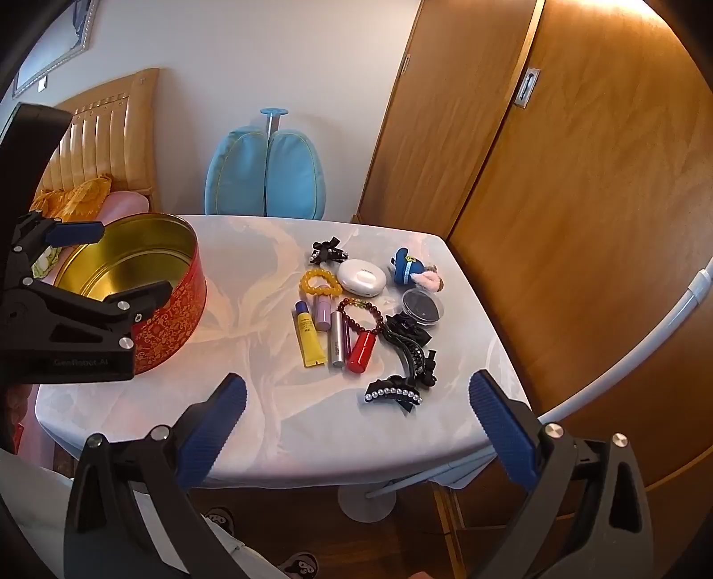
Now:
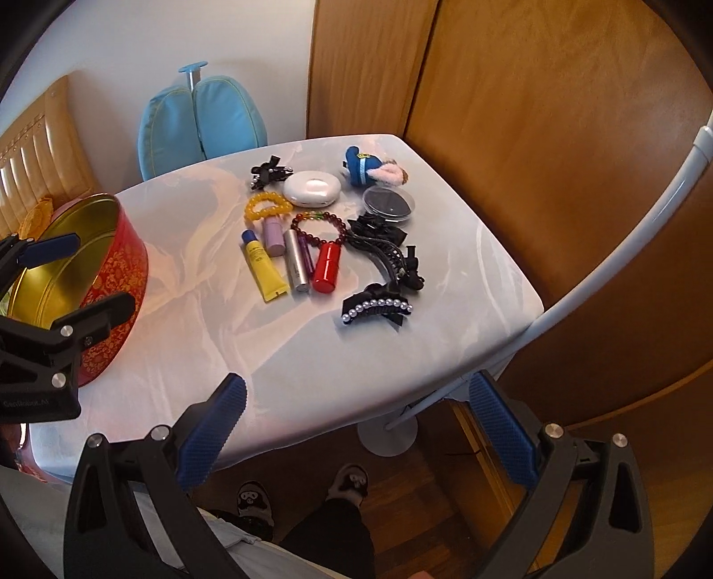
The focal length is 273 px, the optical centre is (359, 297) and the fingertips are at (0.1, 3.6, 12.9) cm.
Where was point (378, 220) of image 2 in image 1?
[410, 321]
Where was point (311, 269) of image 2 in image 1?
[348, 350]
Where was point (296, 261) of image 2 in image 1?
[337, 341]
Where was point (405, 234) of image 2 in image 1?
[430, 337]
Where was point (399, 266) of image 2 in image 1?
[419, 364]
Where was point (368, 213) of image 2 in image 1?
[404, 313]
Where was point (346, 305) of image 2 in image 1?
[370, 387]
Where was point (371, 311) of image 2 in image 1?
[389, 396]
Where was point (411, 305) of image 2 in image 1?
[421, 398]
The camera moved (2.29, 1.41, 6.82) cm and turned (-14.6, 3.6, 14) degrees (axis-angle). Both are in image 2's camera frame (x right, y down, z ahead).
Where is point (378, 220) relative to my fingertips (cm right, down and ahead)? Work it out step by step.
Match in image 1: (410, 321)
Lens distortion: too large to triangulate
Depth ≈ 33.7 cm
Right of the camera ≈ 2.3 cm
Down from the camera ≈ -9.7 cm
Offset = (right, down, depth) − fingertips = (2.3, -9.7, 33.7) − (0.1, 3.6, 12.9) = (2.2, -13.3, 20.8) cm
Between the fingers? no
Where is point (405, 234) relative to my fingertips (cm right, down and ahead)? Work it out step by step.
Match in image 1: (430, 337)
Lens distortion: too large to triangulate
Depth ≈ 34.2 cm
Right of the camera ≈ 5.9 cm
Down from the camera ≈ -8.1 cm
Offset = (right, down, depth) − fingertips = (5.9, -8.1, 34.2) − (0.1, 3.6, 12.9) = (5.8, -11.7, 21.3) cm
Between the fingers? no
